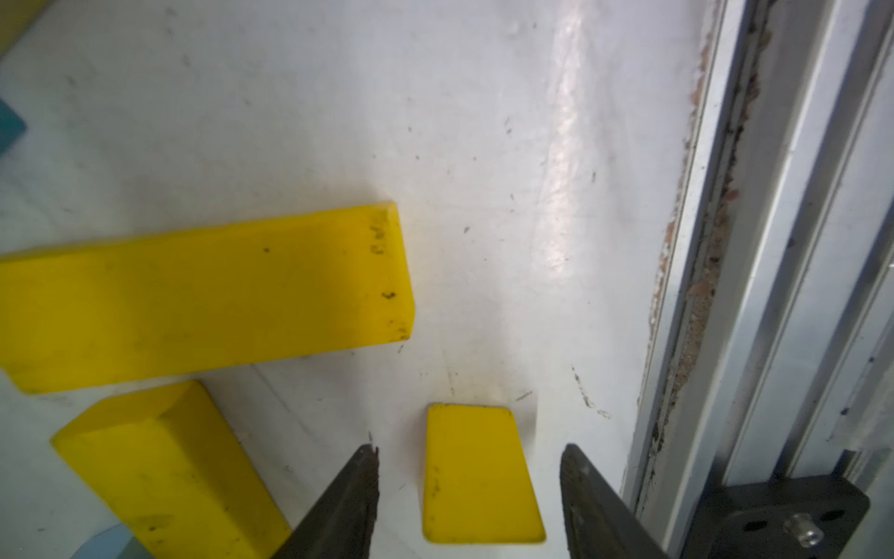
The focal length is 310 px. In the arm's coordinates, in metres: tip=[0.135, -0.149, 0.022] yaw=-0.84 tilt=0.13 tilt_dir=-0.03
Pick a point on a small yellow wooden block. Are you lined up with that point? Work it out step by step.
Small yellow wooden block: at (150, 447)
Going straight down, the gripper lands at: (458, 426)
Error right in the image ≈ -0.079 m
Error up in the image ≈ 0.016 m (measured in the arm's xy plane; from this camera angle, the point appears below the landing spot)
Image right, in the arm's axes = (cos(yaw), sin(yaw)) = (cos(-0.84), sin(-0.84)) = (0.667, -0.745)
Image up, in the arm's axes = (-sin(yaw), cos(yaw)) = (0.745, 0.667)
Move = error right × image right + error up × image up = -0.079 × (0.667, -0.745) + 0.016 × (0.745, 0.667) = (-0.041, 0.070) m
New position = tip + move = (0.135, -0.149) + (-0.041, 0.070) = (0.094, -0.079) m
Length of the move = √((-0.041)² + 0.070²) = 0.081 m
Lined up (within 0.02 m)? 0.081 ≥ 0.02, so no
